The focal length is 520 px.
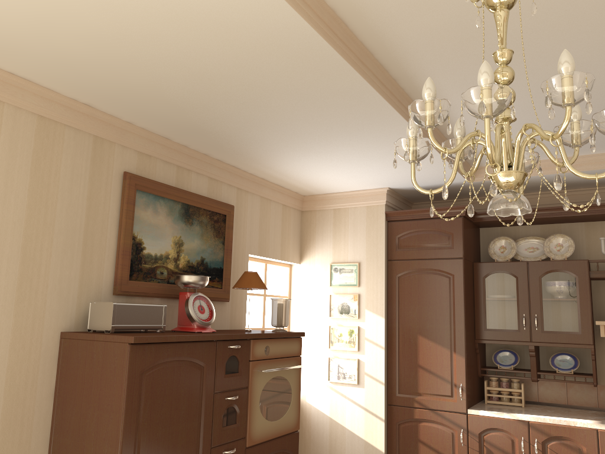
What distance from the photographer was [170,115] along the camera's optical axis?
2820 mm

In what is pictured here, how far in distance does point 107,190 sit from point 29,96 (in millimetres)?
605

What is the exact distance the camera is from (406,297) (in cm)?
410

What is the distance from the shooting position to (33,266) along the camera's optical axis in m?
2.45

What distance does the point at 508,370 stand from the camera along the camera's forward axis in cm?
399

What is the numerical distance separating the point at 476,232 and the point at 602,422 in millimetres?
1641

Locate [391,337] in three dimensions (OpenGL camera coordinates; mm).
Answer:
(696, -862, -4099)

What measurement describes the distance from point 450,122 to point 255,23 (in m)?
1.57

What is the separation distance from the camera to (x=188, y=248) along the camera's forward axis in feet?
10.9

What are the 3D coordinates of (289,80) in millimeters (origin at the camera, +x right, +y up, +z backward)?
(-57, 659, -2352)

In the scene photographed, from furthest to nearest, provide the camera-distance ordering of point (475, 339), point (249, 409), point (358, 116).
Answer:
point (475, 339) → point (249, 409) → point (358, 116)

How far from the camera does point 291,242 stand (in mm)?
4470

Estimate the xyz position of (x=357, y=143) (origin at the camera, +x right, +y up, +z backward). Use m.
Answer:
(0.33, 0.51, -3.18)

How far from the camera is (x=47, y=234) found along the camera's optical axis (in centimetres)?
252

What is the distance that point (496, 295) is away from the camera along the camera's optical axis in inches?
159

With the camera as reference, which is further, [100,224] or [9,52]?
[100,224]

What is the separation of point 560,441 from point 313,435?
1.83 metres

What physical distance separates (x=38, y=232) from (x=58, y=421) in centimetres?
89

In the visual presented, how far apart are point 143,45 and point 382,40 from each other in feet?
3.19

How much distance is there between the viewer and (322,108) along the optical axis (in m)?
2.66

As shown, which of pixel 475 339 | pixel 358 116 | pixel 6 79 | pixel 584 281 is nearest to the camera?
pixel 6 79

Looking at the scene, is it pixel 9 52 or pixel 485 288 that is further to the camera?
pixel 485 288

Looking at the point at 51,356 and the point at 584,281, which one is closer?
the point at 51,356
